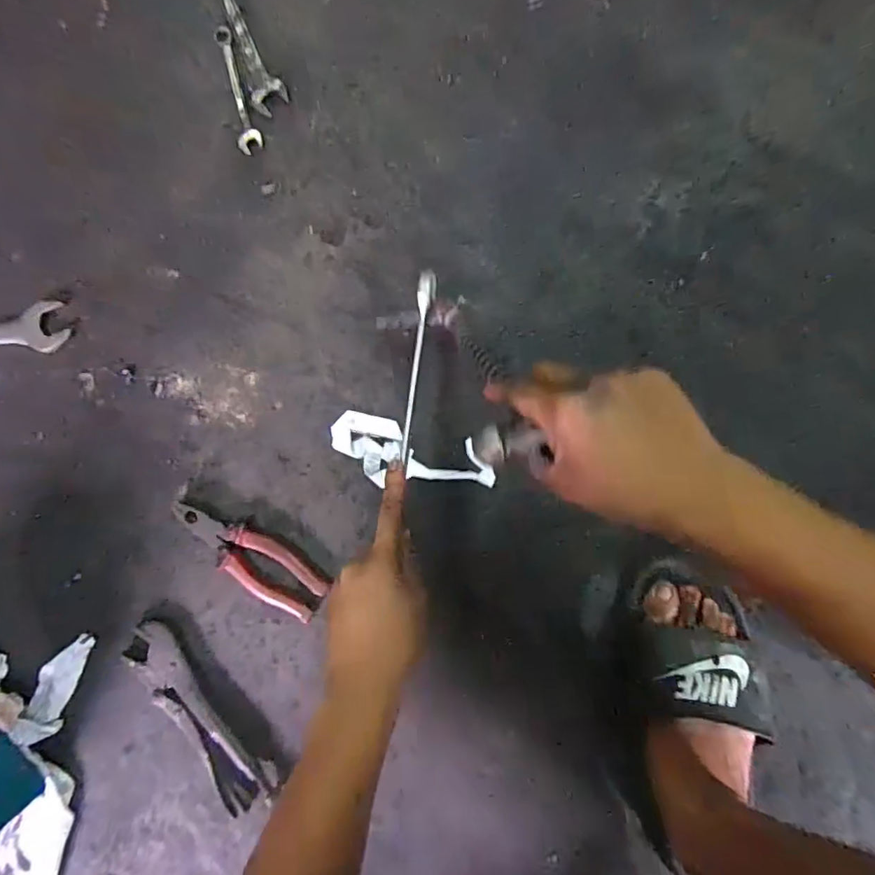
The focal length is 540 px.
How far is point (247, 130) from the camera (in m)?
0.664
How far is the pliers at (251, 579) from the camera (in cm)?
58.9
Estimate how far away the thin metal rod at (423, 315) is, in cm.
50.5
